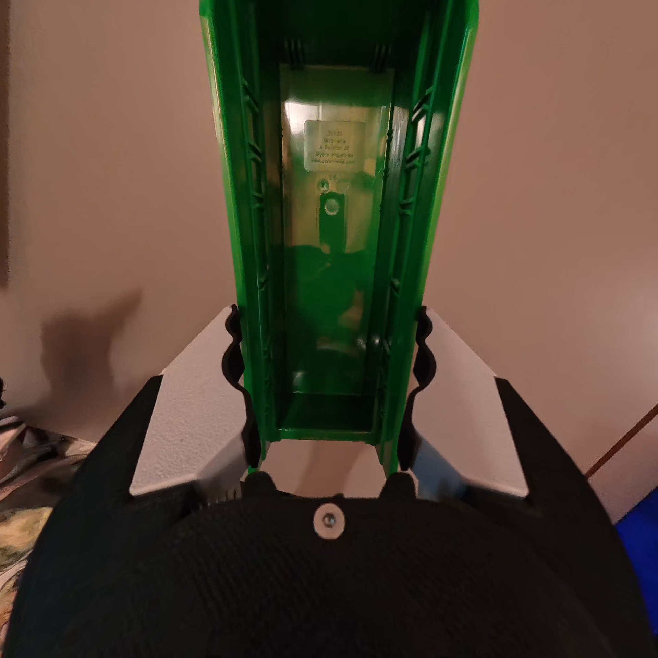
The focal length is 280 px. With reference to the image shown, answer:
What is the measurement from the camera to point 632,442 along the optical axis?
345 millimetres

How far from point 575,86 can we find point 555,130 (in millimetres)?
28

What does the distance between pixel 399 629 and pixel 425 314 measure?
4.08 inches

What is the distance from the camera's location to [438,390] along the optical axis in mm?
82

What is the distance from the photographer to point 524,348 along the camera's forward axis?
0.296m

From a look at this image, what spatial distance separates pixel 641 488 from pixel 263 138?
24.18 inches

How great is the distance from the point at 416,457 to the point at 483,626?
3.3 centimetres

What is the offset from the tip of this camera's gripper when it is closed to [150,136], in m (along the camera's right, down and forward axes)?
(-0.145, -0.142, 0.073)

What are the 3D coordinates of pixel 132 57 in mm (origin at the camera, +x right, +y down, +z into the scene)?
(-146, -202, 205)

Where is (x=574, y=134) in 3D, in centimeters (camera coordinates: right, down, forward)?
(19.6, -15.5, 22.0)

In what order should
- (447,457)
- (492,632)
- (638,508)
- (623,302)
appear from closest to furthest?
(492,632), (447,457), (623,302), (638,508)

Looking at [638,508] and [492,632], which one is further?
[638,508]

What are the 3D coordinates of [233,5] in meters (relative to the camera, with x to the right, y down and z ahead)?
(-0.040, -0.135, 0.115)

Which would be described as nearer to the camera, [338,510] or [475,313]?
[338,510]

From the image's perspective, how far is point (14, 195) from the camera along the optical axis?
24.3 centimetres

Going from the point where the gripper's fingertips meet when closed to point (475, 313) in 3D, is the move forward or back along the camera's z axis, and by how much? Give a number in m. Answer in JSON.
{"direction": "forward", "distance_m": 0.128}

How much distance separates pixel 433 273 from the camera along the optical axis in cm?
26.6

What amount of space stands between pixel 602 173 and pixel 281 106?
0.868 feet

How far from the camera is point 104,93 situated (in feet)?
0.703

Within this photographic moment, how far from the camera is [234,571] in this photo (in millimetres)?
44

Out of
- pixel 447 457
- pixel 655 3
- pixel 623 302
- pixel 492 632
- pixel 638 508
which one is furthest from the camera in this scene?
pixel 638 508

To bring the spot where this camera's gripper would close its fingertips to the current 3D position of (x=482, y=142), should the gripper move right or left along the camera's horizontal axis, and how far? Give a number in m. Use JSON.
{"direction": "right", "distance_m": 0.124}

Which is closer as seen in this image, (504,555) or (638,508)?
(504,555)

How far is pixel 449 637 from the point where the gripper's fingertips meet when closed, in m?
0.129

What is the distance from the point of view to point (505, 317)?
0.282 metres

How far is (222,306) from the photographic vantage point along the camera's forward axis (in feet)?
0.927

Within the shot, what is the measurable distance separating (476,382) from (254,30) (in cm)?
19.0
